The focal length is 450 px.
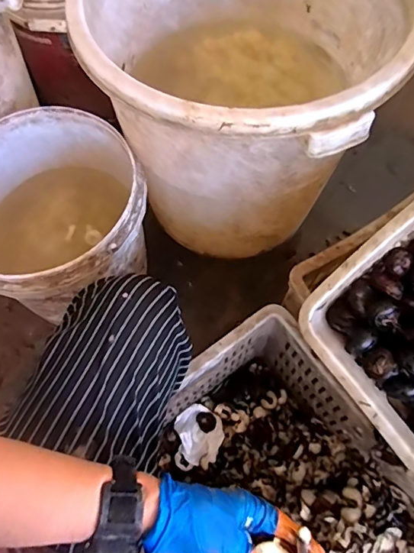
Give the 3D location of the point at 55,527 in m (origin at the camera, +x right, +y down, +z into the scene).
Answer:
(-0.118, 0.192, 0.366)

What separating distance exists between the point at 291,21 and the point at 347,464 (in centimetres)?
73.9

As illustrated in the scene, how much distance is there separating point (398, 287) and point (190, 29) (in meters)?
0.607

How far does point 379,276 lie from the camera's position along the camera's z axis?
0.529 meters

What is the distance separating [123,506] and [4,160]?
597 millimetres

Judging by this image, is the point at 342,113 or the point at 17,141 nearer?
the point at 342,113

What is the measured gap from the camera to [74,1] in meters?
0.542

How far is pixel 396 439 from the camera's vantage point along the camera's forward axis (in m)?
0.491

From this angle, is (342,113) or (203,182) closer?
(342,113)

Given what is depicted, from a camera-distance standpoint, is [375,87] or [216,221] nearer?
[375,87]

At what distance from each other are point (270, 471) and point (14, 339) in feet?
1.778

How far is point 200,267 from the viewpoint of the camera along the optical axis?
0.938 m

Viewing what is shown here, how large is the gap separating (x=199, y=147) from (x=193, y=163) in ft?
0.137

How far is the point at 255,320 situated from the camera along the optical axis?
0.627 meters

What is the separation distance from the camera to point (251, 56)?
836 mm

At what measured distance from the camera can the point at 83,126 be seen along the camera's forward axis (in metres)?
0.719

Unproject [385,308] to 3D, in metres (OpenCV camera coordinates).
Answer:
(0.200, 0.034, 0.523)

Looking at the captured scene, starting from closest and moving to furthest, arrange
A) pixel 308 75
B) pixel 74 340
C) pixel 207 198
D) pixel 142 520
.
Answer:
pixel 142 520 < pixel 74 340 < pixel 207 198 < pixel 308 75

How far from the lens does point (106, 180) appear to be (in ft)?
2.811

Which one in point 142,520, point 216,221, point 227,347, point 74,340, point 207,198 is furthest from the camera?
point 216,221

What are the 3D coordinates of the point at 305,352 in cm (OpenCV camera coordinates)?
(12.9, 9.8, 61.6)

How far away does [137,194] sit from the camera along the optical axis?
2.164 ft

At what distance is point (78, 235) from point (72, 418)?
0.408 metres
